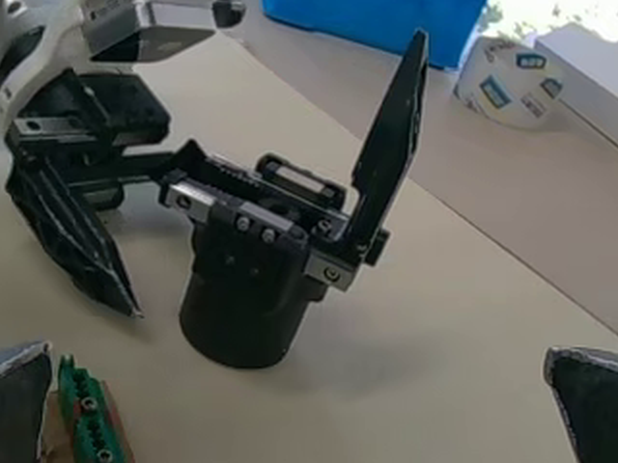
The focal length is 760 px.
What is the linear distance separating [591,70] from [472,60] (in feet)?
0.402

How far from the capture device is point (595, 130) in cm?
71.4

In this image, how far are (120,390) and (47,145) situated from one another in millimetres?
105

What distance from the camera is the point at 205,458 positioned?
24.9 centimetres

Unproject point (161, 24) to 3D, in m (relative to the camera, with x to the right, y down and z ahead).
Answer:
(-0.054, -0.075, 0.277)

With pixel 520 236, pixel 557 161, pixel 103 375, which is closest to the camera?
pixel 103 375

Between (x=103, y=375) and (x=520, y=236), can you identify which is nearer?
(x=103, y=375)

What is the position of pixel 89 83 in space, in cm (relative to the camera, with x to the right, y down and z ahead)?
(-9.0, -6.0, 31.0)

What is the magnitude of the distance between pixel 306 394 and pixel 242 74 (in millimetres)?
309

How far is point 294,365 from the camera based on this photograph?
30.5 centimetres

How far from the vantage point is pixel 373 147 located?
262 mm

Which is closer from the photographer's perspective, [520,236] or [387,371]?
[387,371]

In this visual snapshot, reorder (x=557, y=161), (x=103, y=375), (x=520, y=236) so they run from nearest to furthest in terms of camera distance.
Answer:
(x=103, y=375), (x=520, y=236), (x=557, y=161)

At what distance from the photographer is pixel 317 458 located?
265 mm

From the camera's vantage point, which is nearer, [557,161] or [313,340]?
[313,340]

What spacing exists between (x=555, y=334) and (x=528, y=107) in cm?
30.7

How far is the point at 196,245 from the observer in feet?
0.926

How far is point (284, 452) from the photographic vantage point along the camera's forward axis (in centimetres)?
26.3

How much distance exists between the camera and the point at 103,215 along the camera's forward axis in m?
0.342

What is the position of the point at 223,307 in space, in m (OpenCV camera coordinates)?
(-0.033, 0.029, 0.284)

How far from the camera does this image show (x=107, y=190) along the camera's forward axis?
1.082 ft

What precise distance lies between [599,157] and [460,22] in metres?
0.168

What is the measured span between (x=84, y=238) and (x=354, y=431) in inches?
5.00
